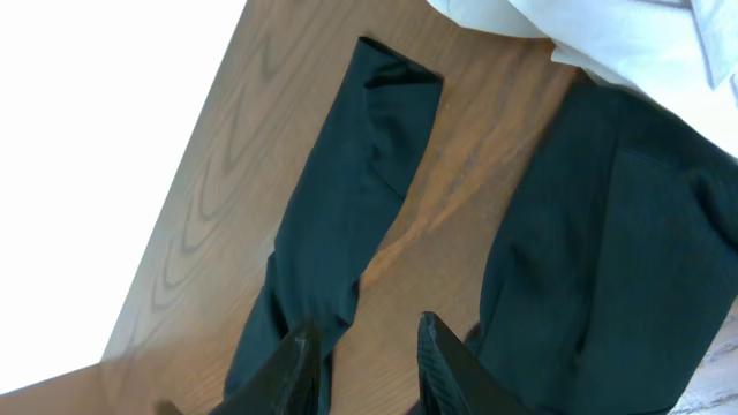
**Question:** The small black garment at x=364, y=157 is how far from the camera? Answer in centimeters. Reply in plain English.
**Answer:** Close to 30.9 cm.

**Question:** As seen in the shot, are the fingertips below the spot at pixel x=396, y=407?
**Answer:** No.

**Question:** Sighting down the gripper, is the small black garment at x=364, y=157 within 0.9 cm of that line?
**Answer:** no

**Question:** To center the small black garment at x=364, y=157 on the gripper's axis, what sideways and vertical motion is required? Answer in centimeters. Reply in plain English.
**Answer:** Go 0.2 cm to the left and 2.1 cm down.

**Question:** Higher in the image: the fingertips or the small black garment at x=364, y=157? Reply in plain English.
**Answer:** The small black garment at x=364, y=157 is higher in the image.

